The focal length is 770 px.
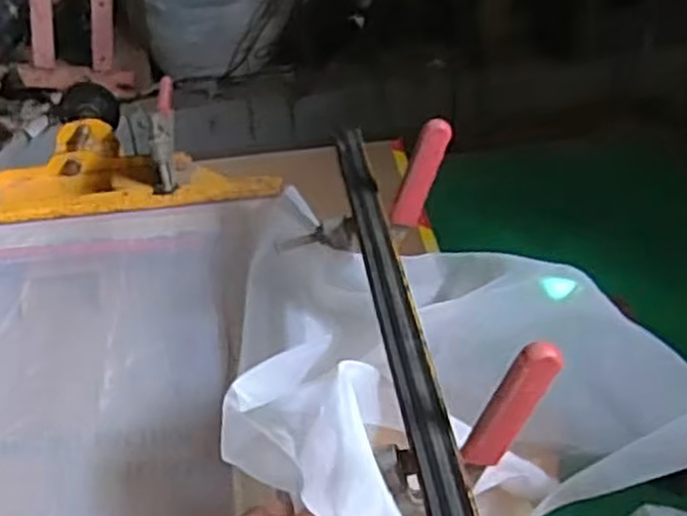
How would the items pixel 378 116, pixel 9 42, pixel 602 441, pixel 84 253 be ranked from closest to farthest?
pixel 602 441
pixel 84 253
pixel 378 116
pixel 9 42

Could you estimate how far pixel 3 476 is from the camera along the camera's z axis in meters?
0.691

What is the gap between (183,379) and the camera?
79.1 cm

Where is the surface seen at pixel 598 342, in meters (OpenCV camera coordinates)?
(0.205, 0.070, 0.657)

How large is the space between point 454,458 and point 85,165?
32.02 inches

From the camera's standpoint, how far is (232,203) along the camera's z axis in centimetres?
101.0

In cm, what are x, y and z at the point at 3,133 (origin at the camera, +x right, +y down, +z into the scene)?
(-83.8, -30.7, 184.7)

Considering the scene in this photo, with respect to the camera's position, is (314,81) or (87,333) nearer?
(87,333)

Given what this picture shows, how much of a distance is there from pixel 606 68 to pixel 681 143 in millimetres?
729

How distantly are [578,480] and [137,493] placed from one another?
0.378m

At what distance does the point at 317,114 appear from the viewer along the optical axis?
6.322ft

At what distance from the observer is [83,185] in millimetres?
1105

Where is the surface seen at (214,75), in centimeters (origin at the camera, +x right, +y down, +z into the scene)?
(-32.0, -44.5, 191.2)

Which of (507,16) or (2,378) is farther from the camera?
(507,16)

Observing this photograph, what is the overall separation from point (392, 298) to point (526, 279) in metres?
0.122

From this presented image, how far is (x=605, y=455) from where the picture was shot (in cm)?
65.1

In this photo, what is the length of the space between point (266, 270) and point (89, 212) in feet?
1.029

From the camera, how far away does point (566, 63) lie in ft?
6.447

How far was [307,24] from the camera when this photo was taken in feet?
6.461

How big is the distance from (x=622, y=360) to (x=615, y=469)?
8.8cm

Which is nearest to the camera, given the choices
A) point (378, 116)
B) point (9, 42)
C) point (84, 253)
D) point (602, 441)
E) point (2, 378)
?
point (602, 441)

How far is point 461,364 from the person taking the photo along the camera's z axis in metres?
0.693

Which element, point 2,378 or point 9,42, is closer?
point 2,378
